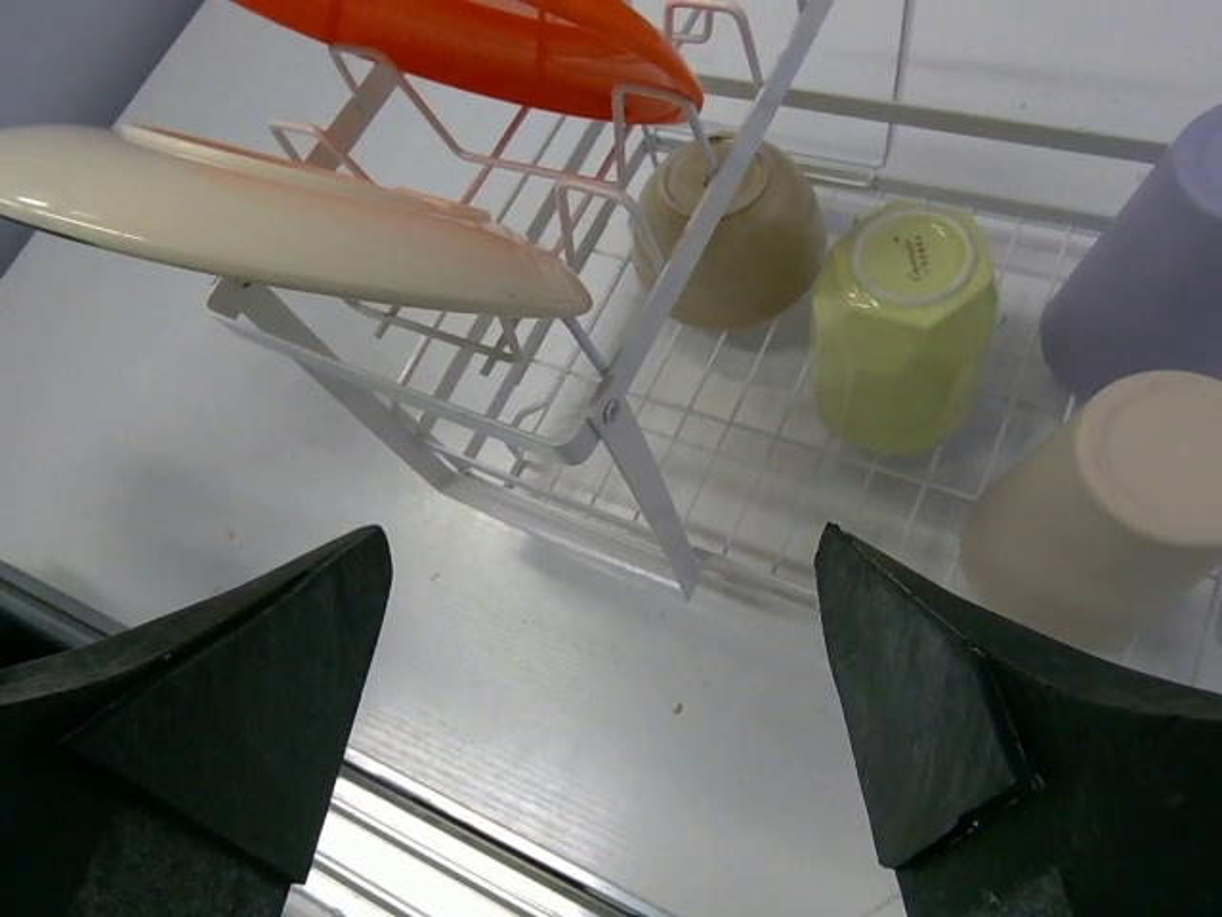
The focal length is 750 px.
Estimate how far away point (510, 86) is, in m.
0.249
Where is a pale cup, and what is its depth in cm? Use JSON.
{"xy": [1108, 505], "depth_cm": 23.3}
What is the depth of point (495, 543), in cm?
47.0
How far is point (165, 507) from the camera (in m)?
0.542
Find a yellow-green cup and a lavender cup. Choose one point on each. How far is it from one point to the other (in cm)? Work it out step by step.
Yellow-green cup: at (902, 321), depth ≈ 29.4 cm
Lavender cup: at (1156, 268), depth ≈ 29.4 cm
Offset across the image ≈ 10.4 cm
Depth offset = 29.4 − 29.4 = 0.0 cm
Total distance = √(offset across the image² + depth offset²) = √(10.4² + 0.0²) = 10.4 cm
